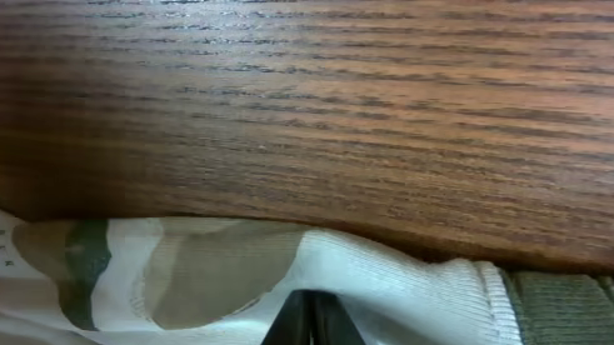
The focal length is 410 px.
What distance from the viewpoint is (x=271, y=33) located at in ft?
0.269

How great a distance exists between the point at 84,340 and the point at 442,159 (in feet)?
0.364

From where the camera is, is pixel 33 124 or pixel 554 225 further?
pixel 33 124

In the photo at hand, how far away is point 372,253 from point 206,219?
4.3cm

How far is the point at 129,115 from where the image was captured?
10.1cm

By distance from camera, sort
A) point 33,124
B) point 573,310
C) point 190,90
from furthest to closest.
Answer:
point 33,124 > point 190,90 > point 573,310

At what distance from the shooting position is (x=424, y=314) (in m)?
0.078

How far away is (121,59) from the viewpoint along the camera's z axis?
0.097m

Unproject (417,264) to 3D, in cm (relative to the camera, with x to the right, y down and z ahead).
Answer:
(2.2, 1.8, 8.2)

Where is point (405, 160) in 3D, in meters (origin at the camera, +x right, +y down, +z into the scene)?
(0.020, -0.002, 0.081)

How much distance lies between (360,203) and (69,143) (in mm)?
81

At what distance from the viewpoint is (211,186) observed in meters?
0.099

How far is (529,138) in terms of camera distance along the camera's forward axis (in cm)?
7.1

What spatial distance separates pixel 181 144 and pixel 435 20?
0.207 ft

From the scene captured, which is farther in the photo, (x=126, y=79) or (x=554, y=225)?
(x=126, y=79)

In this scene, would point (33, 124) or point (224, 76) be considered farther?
point (33, 124)

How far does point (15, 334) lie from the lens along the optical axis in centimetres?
12.0

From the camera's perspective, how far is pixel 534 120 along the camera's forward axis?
0.231ft

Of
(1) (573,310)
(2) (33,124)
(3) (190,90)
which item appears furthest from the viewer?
(2) (33,124)

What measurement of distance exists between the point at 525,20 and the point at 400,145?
3.1cm

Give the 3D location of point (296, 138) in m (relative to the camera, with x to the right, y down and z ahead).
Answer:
(-0.002, -0.007, 0.087)

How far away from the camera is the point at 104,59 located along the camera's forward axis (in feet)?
0.322

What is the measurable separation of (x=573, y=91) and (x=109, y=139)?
0.104 meters
